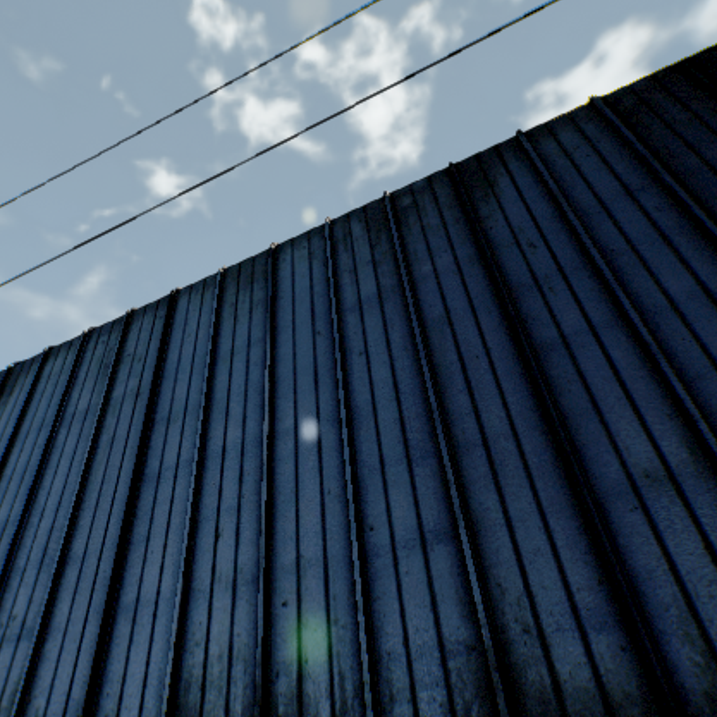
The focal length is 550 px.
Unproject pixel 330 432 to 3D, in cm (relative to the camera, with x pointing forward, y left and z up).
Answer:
(888, 47, -114)

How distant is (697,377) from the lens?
7043mm

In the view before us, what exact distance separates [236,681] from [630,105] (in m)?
11.2

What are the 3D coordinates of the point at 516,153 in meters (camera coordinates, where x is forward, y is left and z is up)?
(10.71, -3.05, 4.01)

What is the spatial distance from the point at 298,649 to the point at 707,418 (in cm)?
560

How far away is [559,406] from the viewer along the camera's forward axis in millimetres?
7552

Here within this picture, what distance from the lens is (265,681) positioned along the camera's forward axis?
7.16 meters

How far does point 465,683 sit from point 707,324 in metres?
5.17

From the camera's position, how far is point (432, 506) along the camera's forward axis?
7526mm

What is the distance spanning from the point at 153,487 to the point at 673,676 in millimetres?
7826

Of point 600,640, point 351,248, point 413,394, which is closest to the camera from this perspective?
point 600,640

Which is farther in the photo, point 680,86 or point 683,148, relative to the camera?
point 680,86

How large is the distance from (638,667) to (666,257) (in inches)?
206

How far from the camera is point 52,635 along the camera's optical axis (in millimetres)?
8986

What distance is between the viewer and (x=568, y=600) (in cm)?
634

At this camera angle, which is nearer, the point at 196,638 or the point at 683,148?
the point at 196,638

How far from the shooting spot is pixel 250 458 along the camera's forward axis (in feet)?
30.5

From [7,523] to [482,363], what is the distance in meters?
10.00

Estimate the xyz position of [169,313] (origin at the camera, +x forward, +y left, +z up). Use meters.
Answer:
(12.72, 4.54, 1.08)

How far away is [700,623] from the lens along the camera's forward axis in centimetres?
581

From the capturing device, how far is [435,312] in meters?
9.35

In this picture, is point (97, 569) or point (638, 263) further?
point (97, 569)

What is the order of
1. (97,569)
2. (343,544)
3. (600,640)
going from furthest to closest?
1. (97,569)
2. (343,544)
3. (600,640)
